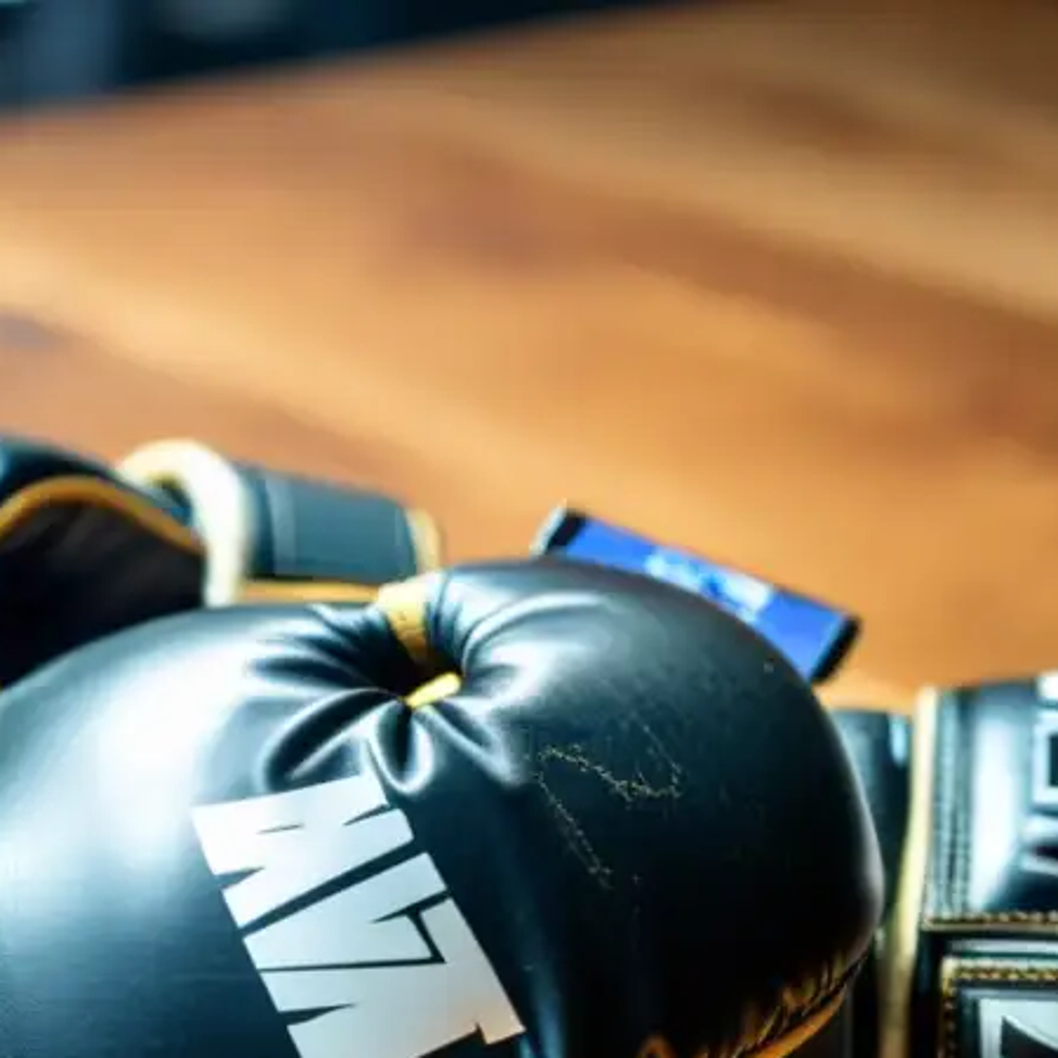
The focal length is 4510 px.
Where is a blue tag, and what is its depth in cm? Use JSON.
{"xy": [713, 584], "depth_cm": 89.7}
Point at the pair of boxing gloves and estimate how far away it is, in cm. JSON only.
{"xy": [452, 936], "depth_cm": 73.5}
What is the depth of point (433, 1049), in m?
0.73
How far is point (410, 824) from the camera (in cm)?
74.2
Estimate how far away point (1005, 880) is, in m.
0.82
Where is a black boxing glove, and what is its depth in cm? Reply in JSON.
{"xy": [327, 995], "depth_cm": 73.2}
